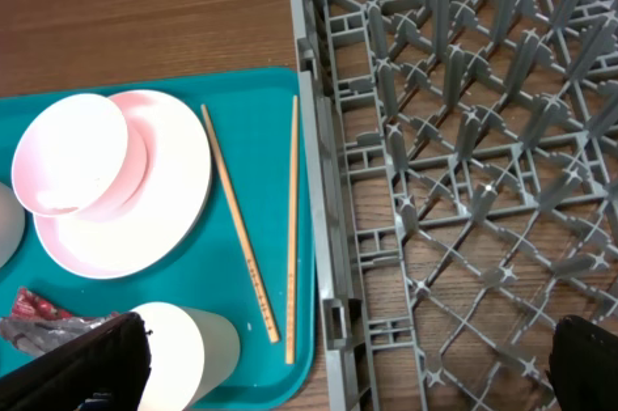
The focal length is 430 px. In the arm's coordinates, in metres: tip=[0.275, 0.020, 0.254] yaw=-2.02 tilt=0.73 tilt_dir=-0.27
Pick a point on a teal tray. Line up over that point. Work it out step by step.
Teal tray: pixel (193, 282)
Spot straight below the gripper: (399, 314)
Offset right in the picture ≈ -0.184 m
Offset up in the picture ≈ 0.025 m
Picture right, in the arm's axes = (cos(yaw), sin(yaw)) = (cos(-2.02), sin(-2.02)) = (-0.434, -0.901)
Picture up, in the arm's axes = (-sin(yaw), cos(yaw)) = (0.901, -0.434)
Move = offset right × picture right + offset up × picture up = -0.184 × (-0.434, -0.901) + 0.025 × (0.901, -0.434) = (0.102, 0.155) m
Goal = tip + move = (0.275, 0.020) + (0.102, 0.155) = (0.377, 0.175) m
Length of the move = √(0.102² + 0.155²) = 0.186 m
Lined up to begin with (within 0.02 m)? 0.186 ≥ 0.02, so no
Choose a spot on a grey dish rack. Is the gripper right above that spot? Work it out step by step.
Grey dish rack: pixel (563, 143)
Spot straight below the gripper: (399, 314)
Offset right in the picture ≈ 0.137 m
Offset up in the picture ≈ 0.135 m
Picture right, in the arm's axes = (cos(yaw), sin(yaw)) = (cos(-2.02), sin(-2.02)) = (-0.434, -0.901)
Picture up, in the arm's axes = (-sin(yaw), cos(yaw)) = (0.901, -0.434)
Move = offset right × picture right + offset up × picture up = 0.137 × (-0.434, -0.901) + 0.135 × (0.901, -0.434) = (0.062, -0.182) m
Goal = tip + move = (0.275, 0.020) + (0.062, -0.182) = (0.337, -0.162) m
Length of the move = √(0.062² + (-0.182)²) = 0.192 m
Lined up (within 0.02 m)? 0.192 ≥ 0.02, so no
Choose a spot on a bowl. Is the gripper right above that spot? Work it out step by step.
Bowl: pixel (80, 161)
Spot straight below the gripper: (399, 314)
Offset right in the picture ≈ -0.323 m
Offset up in the picture ≈ 0.146 m
Picture right, in the arm's axes = (cos(yaw), sin(yaw)) = (cos(-2.02), sin(-2.02)) = (-0.434, -0.901)
Picture up, in the arm's axes = (-sin(yaw), cos(yaw)) = (0.901, -0.434)
Move = offset right × picture right + offset up × picture up = -0.323 × (-0.434, -0.901) + 0.146 × (0.901, -0.434) = (0.272, 0.228) m
Goal = tip + move = (0.275, 0.020) + (0.272, 0.228) = (0.547, 0.248) m
Length of the move = √(0.272² + 0.228²) = 0.355 m
Lined up (within 0.02 m)? 0.355 ≥ 0.02, so no
